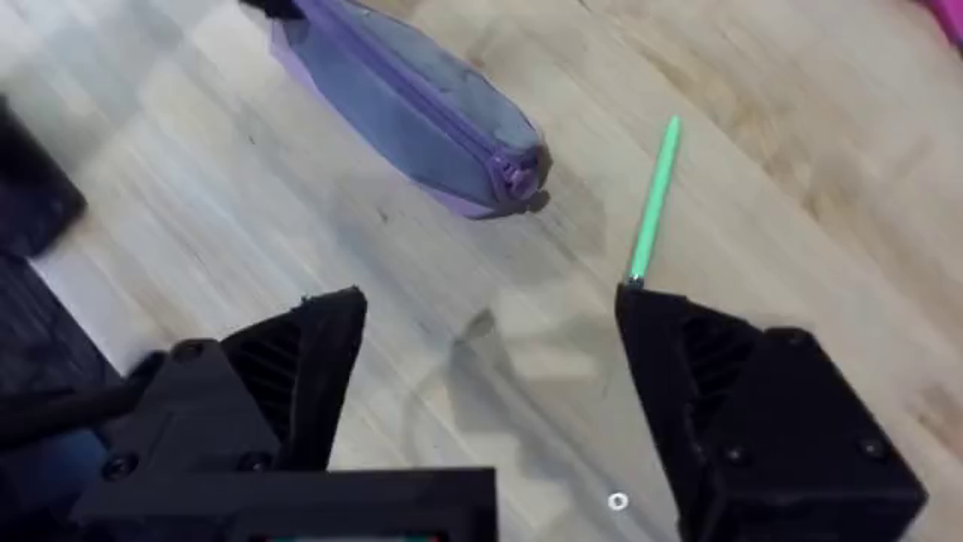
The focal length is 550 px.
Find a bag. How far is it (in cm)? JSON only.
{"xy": [408, 97], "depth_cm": 31.1}
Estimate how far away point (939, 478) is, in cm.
34.7
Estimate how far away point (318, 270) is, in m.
0.411
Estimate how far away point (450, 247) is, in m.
0.398
